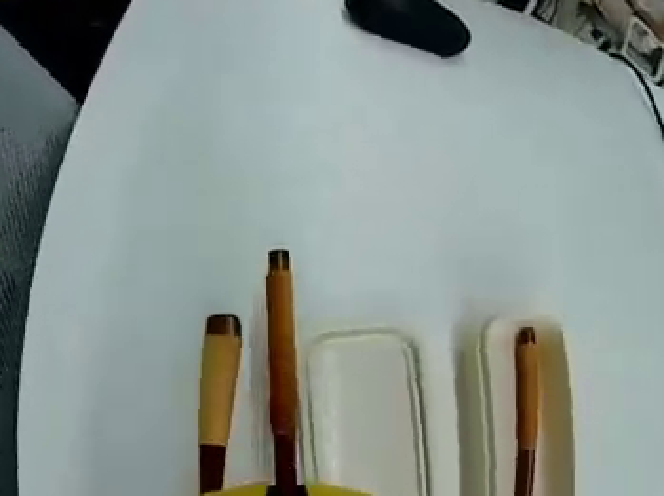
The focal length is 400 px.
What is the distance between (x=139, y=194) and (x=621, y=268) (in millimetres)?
309

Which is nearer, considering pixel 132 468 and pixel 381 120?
pixel 132 468

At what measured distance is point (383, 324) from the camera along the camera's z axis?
180 millimetres

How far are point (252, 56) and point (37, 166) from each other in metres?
0.152

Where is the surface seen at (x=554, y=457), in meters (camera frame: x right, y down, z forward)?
(0.111, 0.094, 0.153)

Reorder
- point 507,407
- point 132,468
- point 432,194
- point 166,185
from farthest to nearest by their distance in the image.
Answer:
point 432,194
point 166,185
point 507,407
point 132,468

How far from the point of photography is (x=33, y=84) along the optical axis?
17.4cm

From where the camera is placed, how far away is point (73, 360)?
0.475ft

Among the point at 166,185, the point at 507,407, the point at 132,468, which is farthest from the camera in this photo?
the point at 166,185

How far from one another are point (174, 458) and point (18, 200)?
165mm

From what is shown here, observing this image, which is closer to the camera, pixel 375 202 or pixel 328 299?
pixel 328 299

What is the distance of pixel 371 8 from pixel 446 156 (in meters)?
0.138

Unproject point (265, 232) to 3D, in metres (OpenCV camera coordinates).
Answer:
(-0.031, -0.007, 0.189)

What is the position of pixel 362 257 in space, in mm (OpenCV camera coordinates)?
(15, 4, 193)

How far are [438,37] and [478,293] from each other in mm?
202

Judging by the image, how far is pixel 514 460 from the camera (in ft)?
0.509

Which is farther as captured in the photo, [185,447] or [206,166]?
[206,166]

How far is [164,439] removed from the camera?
0.140m

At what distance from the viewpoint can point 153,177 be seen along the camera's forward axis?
0.627 ft

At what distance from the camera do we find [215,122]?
21.3 cm

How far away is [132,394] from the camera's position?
145mm

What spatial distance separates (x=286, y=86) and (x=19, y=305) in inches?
8.04

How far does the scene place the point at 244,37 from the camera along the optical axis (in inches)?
9.97
